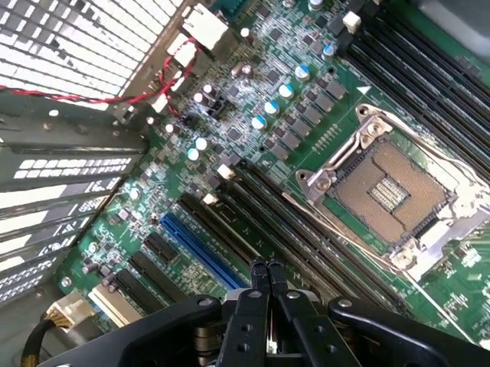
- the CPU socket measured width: 5.8 centimetres
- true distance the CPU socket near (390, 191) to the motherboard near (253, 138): 9.5 centimetres
